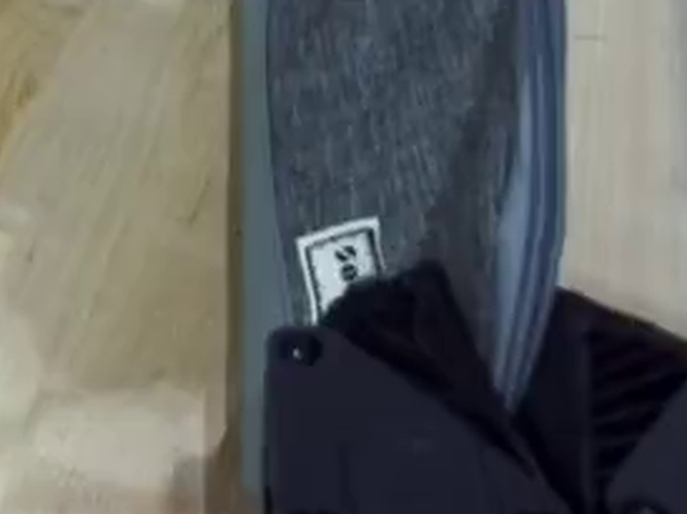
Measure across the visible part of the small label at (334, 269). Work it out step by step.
True size ≈ 1.7 cm
Endpoints: (304, 276), (380, 259)
Size in pixels = √((380 − 304)² + (276 − 259)²) = 78 px
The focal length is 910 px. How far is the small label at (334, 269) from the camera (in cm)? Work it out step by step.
Distance from the camera = focal length × true size ÷ size in pixels = 910 × 1.7 ÷ 78 = 19.8 cm
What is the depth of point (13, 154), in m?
0.275
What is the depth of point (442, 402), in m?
0.149
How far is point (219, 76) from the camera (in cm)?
31.1
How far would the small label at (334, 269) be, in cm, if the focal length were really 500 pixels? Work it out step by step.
Distance from the camera = focal length × true size ÷ size in pixels = 500 × 1.7 ÷ 78 = 10.9 cm
